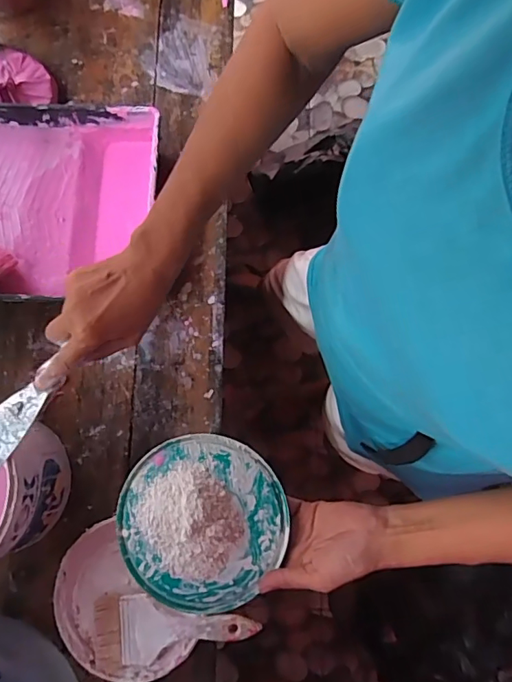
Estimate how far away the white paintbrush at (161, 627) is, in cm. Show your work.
Edges: (93, 629), (261, 629)
Actual size across the view ~ 19.5 cm
Size in pixels = 261 - 93 = 168 px
Focal length ~ 480 px
Distance from the camera = focal length * actual size / size in pixels = 480 * 19.5 / 168 = 55.7 cm
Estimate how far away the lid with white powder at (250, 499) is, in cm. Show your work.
Edges: (202, 433), (202, 614)
Actual size across the view ~ 17.0 cm
Size in pixels = 614 - 433 = 181 px
Distance from the camera = focal length * actual size / size in pixels = 480 * 17.0 / 181 = 45.1 cm
